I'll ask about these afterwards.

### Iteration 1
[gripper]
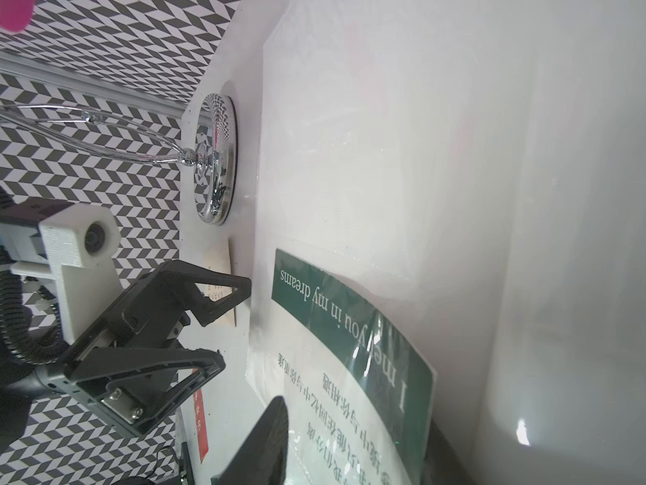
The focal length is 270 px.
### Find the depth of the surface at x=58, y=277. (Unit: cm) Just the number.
17.2

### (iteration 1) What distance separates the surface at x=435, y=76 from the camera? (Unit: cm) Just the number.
9.7


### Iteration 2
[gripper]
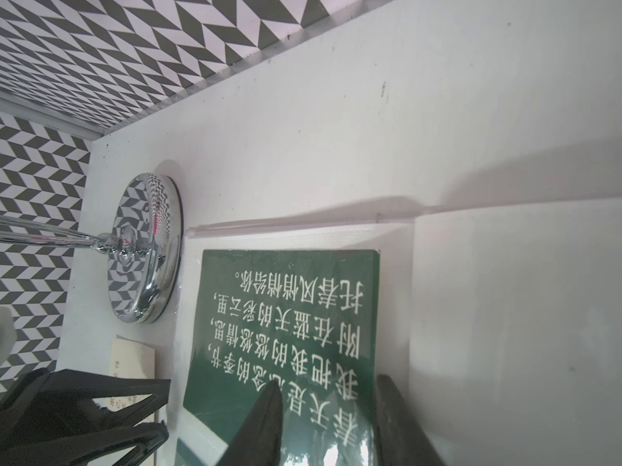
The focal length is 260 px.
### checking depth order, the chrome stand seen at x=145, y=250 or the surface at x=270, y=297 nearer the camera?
surface at x=270, y=297

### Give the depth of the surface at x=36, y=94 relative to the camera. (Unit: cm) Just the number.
43.6


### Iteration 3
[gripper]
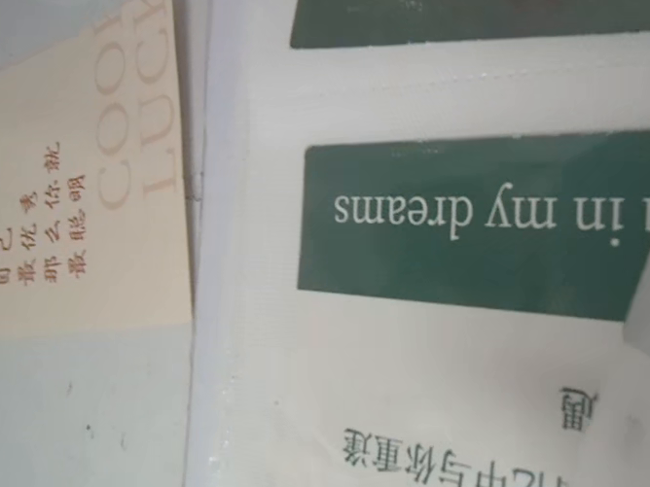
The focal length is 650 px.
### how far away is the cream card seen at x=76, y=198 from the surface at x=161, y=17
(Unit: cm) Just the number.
7.2


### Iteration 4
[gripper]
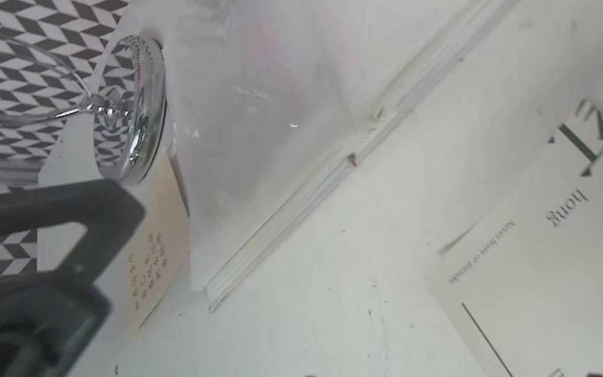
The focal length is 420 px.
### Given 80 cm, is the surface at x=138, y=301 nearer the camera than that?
Yep.


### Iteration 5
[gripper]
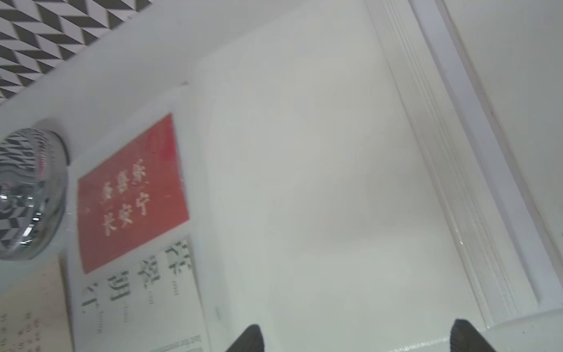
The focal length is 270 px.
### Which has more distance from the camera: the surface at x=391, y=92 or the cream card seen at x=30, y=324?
cream card seen at x=30, y=324

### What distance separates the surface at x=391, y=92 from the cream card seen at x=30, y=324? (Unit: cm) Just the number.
44.4

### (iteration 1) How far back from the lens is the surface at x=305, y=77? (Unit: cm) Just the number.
17.3

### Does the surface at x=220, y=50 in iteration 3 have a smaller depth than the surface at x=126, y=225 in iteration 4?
Nope.

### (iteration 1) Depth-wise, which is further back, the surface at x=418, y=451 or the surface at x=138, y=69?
surface at x=138, y=69

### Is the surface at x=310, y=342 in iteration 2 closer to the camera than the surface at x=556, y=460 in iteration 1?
Nope.

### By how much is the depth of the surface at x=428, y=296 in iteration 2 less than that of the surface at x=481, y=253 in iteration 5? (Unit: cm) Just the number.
3.6

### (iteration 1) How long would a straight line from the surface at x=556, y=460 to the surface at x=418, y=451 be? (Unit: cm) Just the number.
3.3

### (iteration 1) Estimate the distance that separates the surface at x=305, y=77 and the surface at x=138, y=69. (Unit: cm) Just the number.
55.5

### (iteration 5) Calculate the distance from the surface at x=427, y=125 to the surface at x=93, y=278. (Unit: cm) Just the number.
34.0

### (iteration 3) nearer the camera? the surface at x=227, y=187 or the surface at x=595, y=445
surface at x=595, y=445

